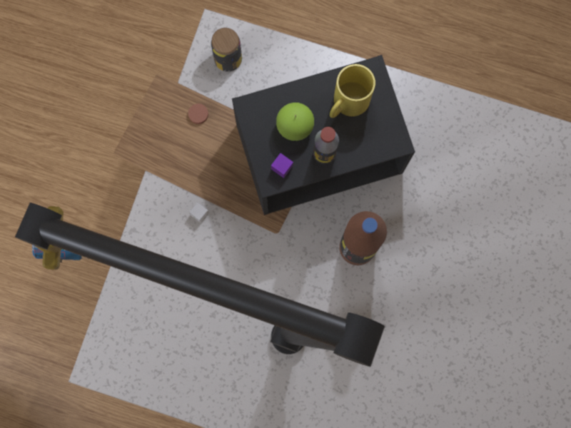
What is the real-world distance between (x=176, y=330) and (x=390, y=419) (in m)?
0.540

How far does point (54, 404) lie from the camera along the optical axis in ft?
9.542

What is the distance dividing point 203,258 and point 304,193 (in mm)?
287

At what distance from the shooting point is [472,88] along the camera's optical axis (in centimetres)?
311.0

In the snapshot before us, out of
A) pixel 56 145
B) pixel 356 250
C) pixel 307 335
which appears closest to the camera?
pixel 307 335

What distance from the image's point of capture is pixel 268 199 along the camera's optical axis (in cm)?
218.4

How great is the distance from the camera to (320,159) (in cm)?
196.2

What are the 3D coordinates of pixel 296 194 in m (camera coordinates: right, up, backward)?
(0.027, 0.047, -2.187)

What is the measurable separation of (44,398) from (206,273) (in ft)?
5.221

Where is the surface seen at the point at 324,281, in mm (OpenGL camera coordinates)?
(93, -160, -2161)

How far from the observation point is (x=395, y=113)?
2018mm

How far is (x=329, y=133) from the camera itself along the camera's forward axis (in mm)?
1846

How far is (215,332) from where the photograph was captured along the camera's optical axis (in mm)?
2137

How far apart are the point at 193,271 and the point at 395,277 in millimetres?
750

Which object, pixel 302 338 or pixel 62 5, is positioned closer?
pixel 302 338

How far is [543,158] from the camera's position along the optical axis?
221.9 centimetres

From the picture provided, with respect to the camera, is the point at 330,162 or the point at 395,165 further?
the point at 395,165
